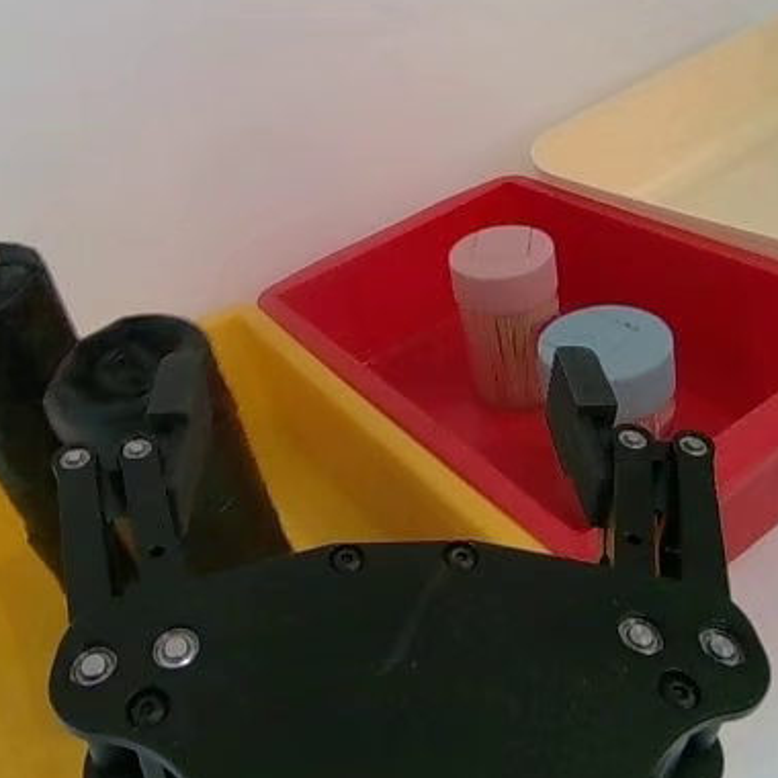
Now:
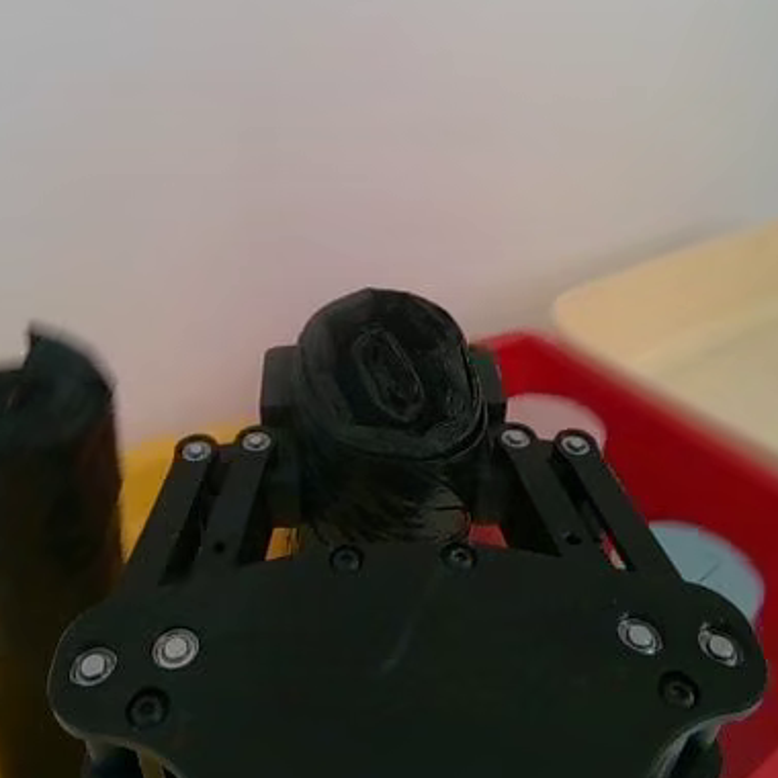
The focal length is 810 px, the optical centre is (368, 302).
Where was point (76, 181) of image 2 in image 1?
[2, 192]
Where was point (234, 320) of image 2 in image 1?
[189, 276]
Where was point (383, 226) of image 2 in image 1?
[308, 158]
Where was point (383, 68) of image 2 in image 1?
[257, 16]
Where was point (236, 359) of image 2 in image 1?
[202, 309]
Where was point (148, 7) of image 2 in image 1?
[15, 27]
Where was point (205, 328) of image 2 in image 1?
[163, 289]
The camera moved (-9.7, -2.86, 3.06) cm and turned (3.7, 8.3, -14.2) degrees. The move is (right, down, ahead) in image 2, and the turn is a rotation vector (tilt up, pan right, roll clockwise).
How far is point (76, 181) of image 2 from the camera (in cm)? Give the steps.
Same point in image 1: (2, 192)
Lens distortion: small
Corrected for the turn = (2, 192) rotated by (-3.7, -8.3, 14.2) degrees = (-108, 131)
Parallax in x = -108 − 76 = -184 px
Pixels from centre = -108 − 368 = -476 px
Depth = (focal length × move right − pixels from centre × move ahead) / parallax = (810 × (-9.7) − (-476) × 3.06) / (-184) = (-7857 − (-1456.56)) / (-184) = -6400.44 / (-184) = 34.8 cm
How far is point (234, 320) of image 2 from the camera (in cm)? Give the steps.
Same point in image 1: (189, 276)
Lens distortion: small
Corrected for the turn = (189, 276) rotated by (-3.7, -8.3, 14.2) degrees = (69, 268)
Parallax in x = 69 − 234 = -165 px
Pixels from centre = 69 − 368 = -299 px
Depth = (focal length × move right − pixels from centre × move ahead) / parallax = (810 × (-9.7) − (-299) × 3.06) / (-165) = (-7857 − (-914.94)) / (-165) = -6942.06 / (-165) = 42.1 cm
